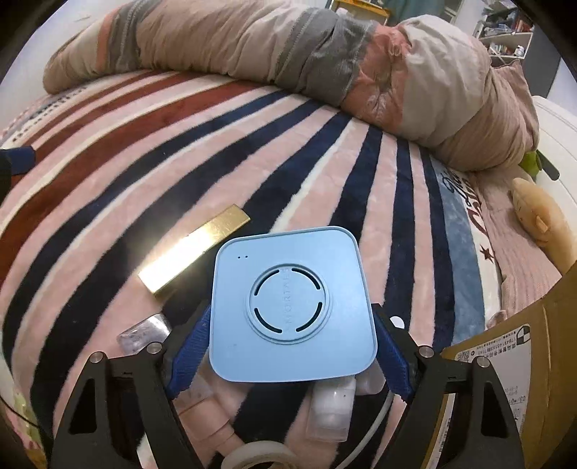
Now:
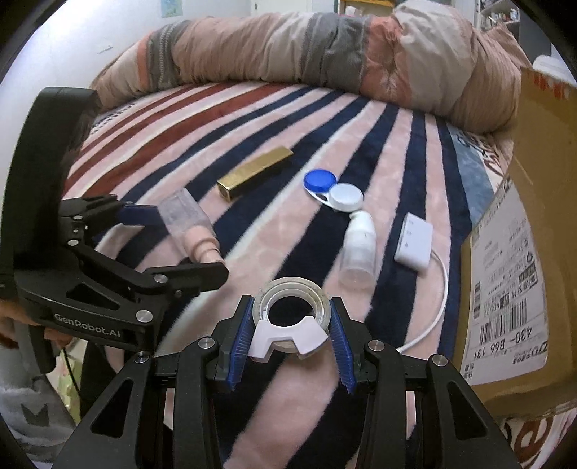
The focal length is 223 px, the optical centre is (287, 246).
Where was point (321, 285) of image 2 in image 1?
[284, 439]
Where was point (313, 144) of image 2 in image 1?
[279, 192]
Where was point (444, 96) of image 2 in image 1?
[437, 128]
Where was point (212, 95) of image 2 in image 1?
[166, 89]
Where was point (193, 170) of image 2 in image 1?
[113, 229]
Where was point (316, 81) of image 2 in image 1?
[292, 86]
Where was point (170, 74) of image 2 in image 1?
[129, 55]
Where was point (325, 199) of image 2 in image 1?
hidden
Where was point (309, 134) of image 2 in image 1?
[275, 172]
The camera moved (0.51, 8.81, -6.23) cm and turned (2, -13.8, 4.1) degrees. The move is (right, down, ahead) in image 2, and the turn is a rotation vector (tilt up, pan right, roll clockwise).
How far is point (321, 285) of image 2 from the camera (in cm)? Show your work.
In image 1: (284, 439)
Lens distortion: too large to triangulate
Depth ~ 14.9 cm
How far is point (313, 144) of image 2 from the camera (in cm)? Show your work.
In image 1: (279, 192)
Lens distortion: too large to triangulate
Depth ~ 26.3 cm
